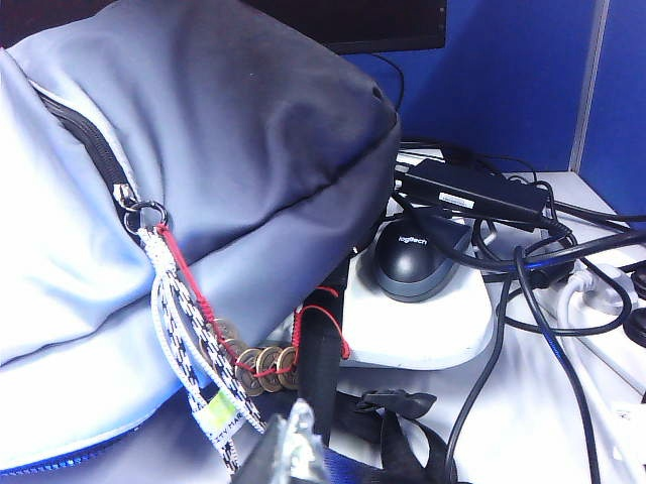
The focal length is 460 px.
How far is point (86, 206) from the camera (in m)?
0.258
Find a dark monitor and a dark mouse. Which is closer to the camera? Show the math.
Dark monitor: pixel (348, 25), depth ≈ 50.2 cm
Dark mouse: pixel (411, 269), depth ≈ 30.7 cm
Compare the depths: 30.7 < 50.2
Closer: dark mouse
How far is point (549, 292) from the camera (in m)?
0.348
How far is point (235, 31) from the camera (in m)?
0.353
